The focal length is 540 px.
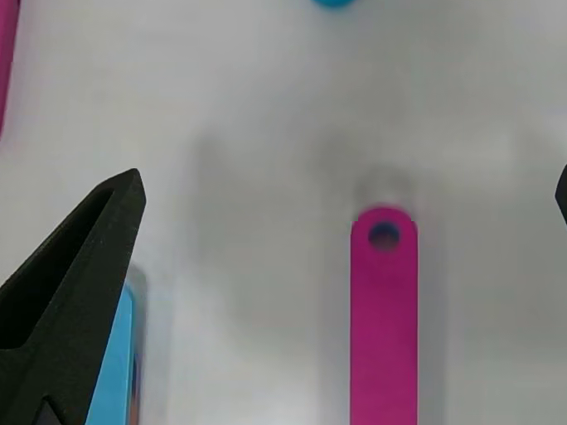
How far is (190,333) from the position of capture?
0.175 meters

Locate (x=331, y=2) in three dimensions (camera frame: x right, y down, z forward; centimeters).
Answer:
(1.5, -6.6, 16.7)

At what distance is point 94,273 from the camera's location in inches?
3.95

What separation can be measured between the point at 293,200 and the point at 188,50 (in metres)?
0.060

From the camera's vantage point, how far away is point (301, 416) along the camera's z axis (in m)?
0.170

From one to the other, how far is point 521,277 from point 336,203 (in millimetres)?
62

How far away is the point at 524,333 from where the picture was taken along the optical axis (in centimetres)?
16.3

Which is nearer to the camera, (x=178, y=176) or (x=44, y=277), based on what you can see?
(x=44, y=277)

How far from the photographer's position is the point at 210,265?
6.89 inches

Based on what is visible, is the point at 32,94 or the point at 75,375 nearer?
the point at 75,375

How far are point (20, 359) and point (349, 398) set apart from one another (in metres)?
0.114

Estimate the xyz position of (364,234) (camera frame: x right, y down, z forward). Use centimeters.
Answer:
(2.4, 0.7, 15.8)

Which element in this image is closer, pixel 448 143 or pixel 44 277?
pixel 44 277

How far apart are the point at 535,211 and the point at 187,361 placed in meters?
0.119

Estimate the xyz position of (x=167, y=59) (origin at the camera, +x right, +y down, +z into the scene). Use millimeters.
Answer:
(-38, -50, 179)

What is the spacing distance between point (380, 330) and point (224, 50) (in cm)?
10.1

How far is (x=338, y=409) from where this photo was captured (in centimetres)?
16.9

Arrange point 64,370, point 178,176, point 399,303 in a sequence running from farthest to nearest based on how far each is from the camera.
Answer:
point 178,176 → point 399,303 → point 64,370

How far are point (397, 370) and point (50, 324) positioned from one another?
104 millimetres

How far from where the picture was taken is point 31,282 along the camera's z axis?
0.310 feet

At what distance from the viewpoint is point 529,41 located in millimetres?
165

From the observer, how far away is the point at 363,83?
0.171 meters

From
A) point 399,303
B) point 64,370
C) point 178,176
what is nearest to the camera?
point 64,370
